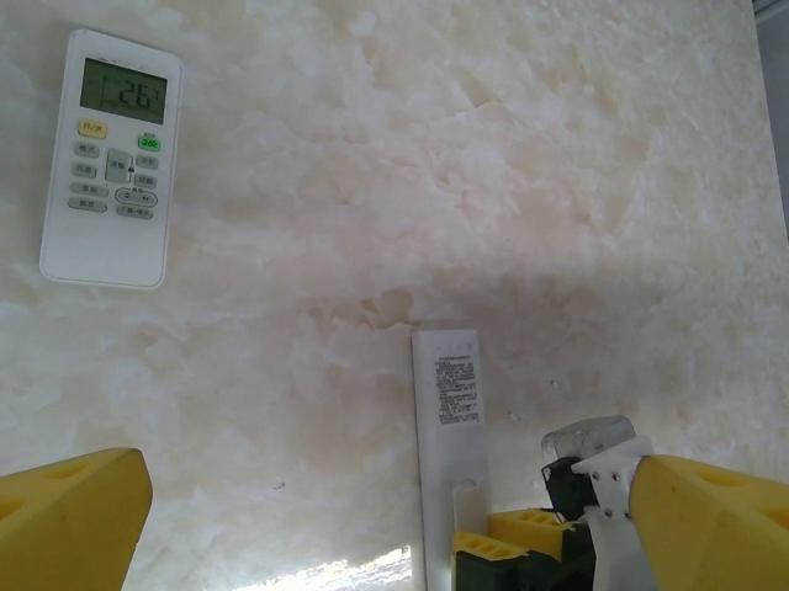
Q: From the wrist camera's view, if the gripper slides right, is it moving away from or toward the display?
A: away from
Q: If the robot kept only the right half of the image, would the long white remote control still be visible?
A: no
